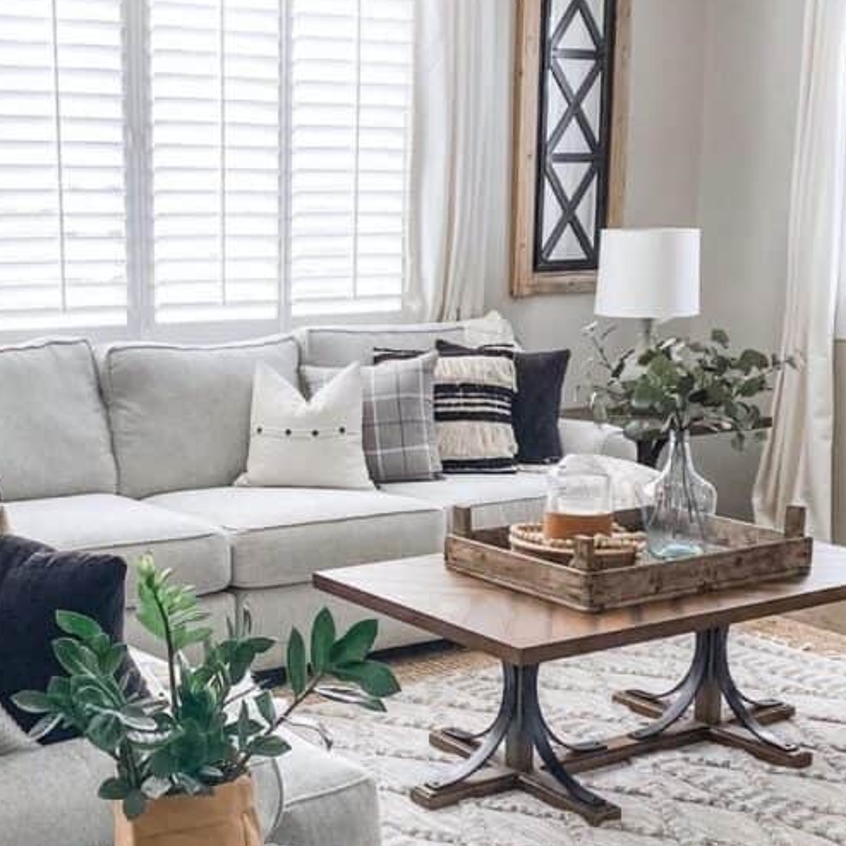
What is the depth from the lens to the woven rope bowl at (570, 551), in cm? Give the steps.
Edges: (508, 544), (643, 550)
Actual span across the view ≈ 30.0 cm
Apparent span = sqrt((643 - 508)^2 + (550 - 544)^2) = 135 px
Focal length ≈ 1530 px
Distance from the camera = focal length * actual span / apparent span = 1530 * 30.0 / 135 = 340.0 cm
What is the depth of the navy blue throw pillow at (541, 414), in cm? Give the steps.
Edges: (542, 351), (537, 465)
Actual span across the view ≈ 38.0 cm
Apparent span = sqrt((542 - 537)^2 + (465 - 351)^2) = 114 px
Distance from the camera = focal length * actual span / apparent span = 1530 * 38.0 / 114 = 510.0 cm
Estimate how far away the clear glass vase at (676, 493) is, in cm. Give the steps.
Edges: (686, 430), (668, 559)
Actual span across the view ≈ 31.2 cm
Apparent span = sqrt((686 - 668)^2 + (559 - 430)^2) = 130 px
Distance from the camera = focal length * actual span / apparent span = 1530 * 31.2 / 130 = 367.2 cm
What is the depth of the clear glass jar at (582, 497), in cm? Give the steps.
Edges: (574, 454), (574, 539)
Actual span across the view ≈ 19.2 cm
Apparent span = 539 - 454 = 85 px
Distance from the camera = focal length * actual span / apparent span = 1530 * 19.2 / 85 = 345.6 cm
